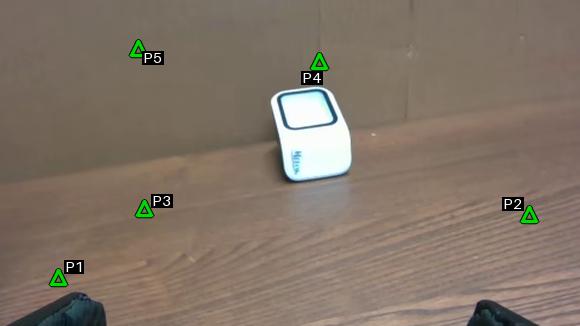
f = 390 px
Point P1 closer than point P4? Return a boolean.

true

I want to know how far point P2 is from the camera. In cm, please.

40.7

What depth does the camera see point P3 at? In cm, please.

48.0

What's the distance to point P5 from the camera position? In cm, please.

56.2

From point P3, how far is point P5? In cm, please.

24.1

